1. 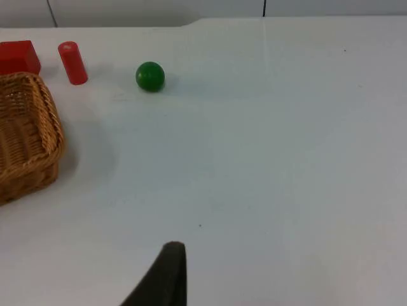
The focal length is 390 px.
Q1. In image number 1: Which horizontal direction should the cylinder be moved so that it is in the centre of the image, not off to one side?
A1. right

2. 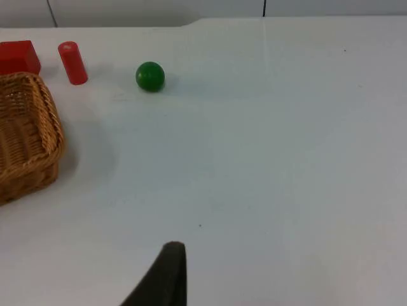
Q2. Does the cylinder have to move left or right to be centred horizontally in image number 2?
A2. right

